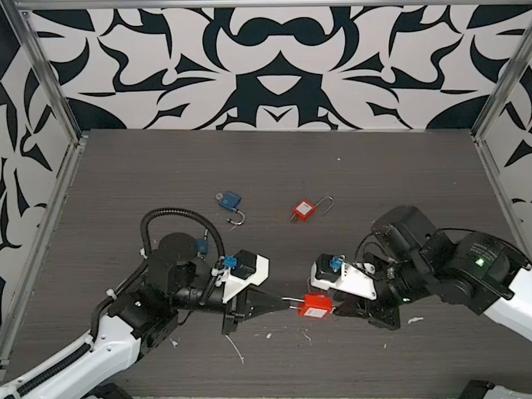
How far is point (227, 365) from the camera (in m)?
0.84
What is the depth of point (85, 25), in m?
1.03
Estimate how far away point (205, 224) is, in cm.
57.0
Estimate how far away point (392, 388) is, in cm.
81.3
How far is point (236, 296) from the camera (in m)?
0.63
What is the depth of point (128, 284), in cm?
63.1
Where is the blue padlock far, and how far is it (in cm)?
(230, 200), 107.8 cm
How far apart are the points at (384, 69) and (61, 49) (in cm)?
83.3
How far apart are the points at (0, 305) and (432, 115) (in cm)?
121.2
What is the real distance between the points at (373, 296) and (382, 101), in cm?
75.6
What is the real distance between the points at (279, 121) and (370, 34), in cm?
35.6
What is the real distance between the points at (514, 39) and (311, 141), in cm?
57.3
